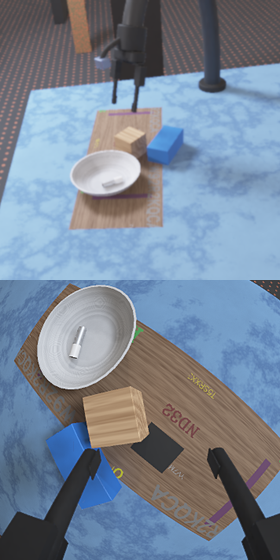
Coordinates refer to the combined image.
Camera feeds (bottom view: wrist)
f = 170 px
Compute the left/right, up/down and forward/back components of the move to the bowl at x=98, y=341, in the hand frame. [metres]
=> For the jaws to reach the bowl at x=98, y=341, they need to travel 0.084 m to the left, 0.091 m up and 0.152 m forward.
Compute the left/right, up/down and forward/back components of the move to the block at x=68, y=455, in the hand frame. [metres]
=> For the jaws to reach the block at x=68, y=455, they need to travel 0.111 m to the left, 0.050 m down and 0.063 m forward.
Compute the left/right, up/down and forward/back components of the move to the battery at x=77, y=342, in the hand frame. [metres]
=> For the jaws to reach the battery at x=77, y=342, they need to travel 0.115 m to the left, 0.093 m up and 0.143 m forward.
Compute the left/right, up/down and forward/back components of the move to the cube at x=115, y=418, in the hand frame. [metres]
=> For the jaws to reach the cube at x=115, y=418, they need to travel 0.040 m to the left, 0.006 m up and 0.058 m forward.
